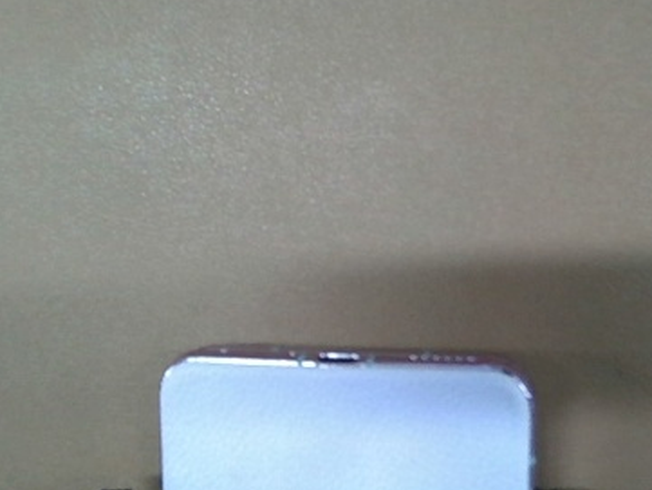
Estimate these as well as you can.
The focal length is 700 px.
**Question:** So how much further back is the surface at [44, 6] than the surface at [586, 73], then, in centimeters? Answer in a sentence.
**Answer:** Behind the surface at [586, 73], at a greater camera distance, sits the surface at [44, 6], by 2.7 cm.

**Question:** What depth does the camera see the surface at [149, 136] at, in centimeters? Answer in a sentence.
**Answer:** The camera is separated from the surface at [149, 136] by 16.2 cm.

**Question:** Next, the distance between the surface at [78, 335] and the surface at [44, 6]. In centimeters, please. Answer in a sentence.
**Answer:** The estimated distance from the surface at [44, 6] to the surface at [78, 335] is 7.6 cm.

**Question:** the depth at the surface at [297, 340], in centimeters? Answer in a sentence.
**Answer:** From the viewpoint of this photo, the surface at [297, 340] is 15.5 cm away.

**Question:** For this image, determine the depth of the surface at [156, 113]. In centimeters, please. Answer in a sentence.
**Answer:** From where the picture was taken, the surface at [156, 113] is about 16.1 cm away.

